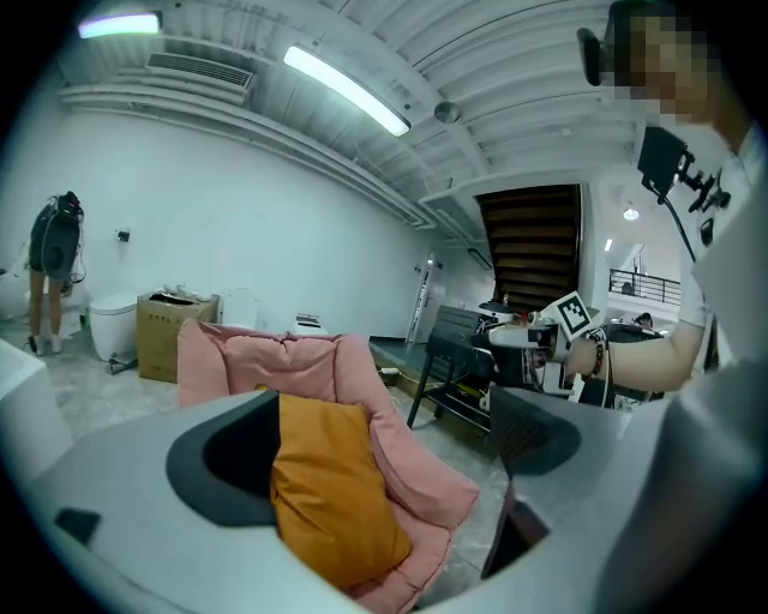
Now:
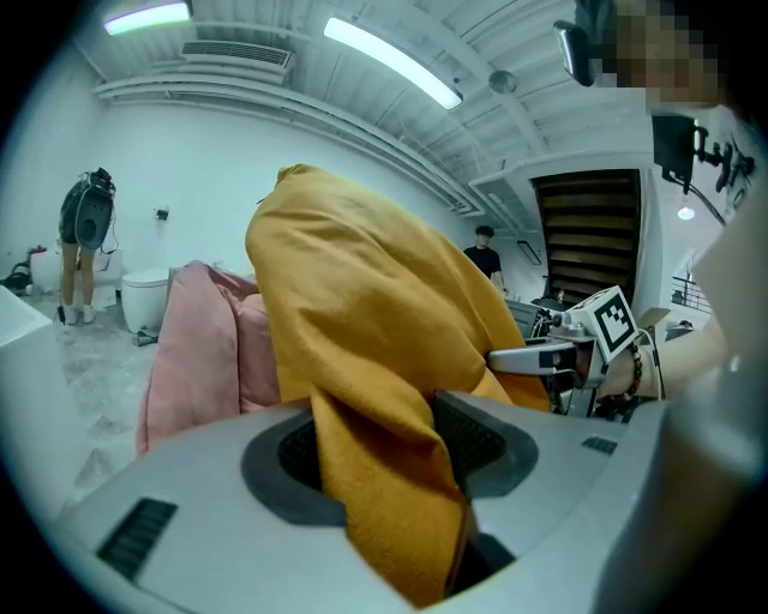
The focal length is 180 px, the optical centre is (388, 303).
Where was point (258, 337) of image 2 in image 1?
[242, 368]
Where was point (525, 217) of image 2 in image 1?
[472, 229]
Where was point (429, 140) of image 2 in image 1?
[380, 161]
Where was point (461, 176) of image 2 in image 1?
[411, 194]
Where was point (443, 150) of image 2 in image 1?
[394, 170]
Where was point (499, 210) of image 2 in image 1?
[448, 223]
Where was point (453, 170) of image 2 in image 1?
[403, 189]
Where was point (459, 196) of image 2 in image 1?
[410, 211]
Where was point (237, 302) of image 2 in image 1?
[222, 345]
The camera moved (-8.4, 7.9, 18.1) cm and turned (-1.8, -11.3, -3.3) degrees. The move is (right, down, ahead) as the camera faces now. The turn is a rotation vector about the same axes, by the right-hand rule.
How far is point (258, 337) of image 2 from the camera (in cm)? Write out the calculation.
In image 1: (242, 368)
Lens distortion: too large to triangulate
Estimated depth: about 29.2 cm
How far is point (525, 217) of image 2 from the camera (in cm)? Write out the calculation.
In image 1: (472, 229)
Lens distortion: too large to triangulate
Estimated depth: about 245.2 cm
